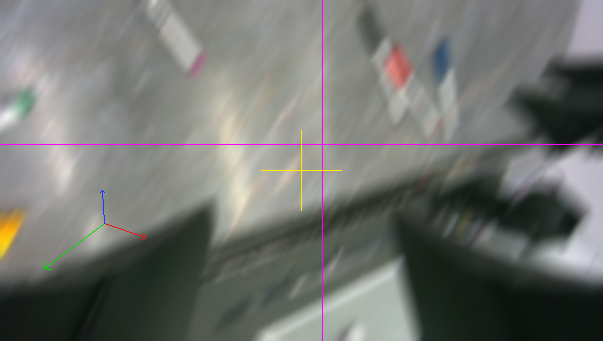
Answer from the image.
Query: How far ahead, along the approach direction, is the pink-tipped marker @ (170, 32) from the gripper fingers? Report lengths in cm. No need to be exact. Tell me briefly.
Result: Roughly 15 cm.
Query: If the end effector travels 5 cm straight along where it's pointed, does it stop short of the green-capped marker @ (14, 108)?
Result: yes
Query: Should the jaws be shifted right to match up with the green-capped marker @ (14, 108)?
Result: no
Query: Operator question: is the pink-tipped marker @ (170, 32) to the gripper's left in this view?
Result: yes
